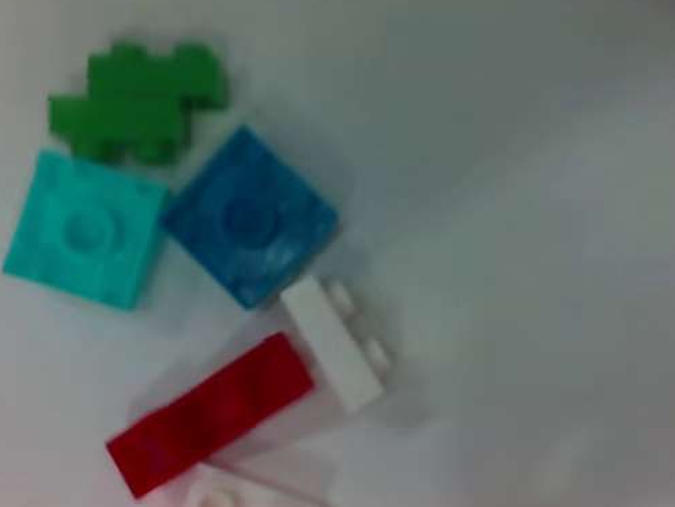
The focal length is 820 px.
Question: Need depth of the point at (x=261, y=274) from the camera. (Unit: cm) Use a full sentence.
Answer: Along the camera's viewing axis, the point at (x=261, y=274) is 19.2 cm out.

Question: Tell me the distance from the camera to the point at (x=372, y=40). (Unit: cm) Use a full sentence.
Answer: Looking through the camera, the point at (x=372, y=40) is about 20.6 cm away.

Question: Checking: how far is the point at (x=94, y=222) from my camera right now in cm? Use a full sentence.
Answer: The point at (x=94, y=222) has a depth from the camera of 19.4 cm.

Question: Is the point at (x=604, y=394) less than 9.7 cm out from the lens? Return a boolean.
Answer: False

Question: Can you tell how far the point at (x=170, y=499) is from the camera in cm? Use a full sentence.
Answer: From the viewpoint of this photo, the point at (x=170, y=499) is 19.8 cm away.

Question: Could you estimate how far the point at (x=632, y=502) is from the camera in cm? Use a full sentence.
Answer: The camera is separated from the point at (x=632, y=502) by 19.7 cm.

Question: If I'm looking through this camera, how far away is the point at (x=470, y=494) in cm? Use a full sentence.
Answer: Seen from the camera, the point at (x=470, y=494) lies at a depth of 19.7 cm.

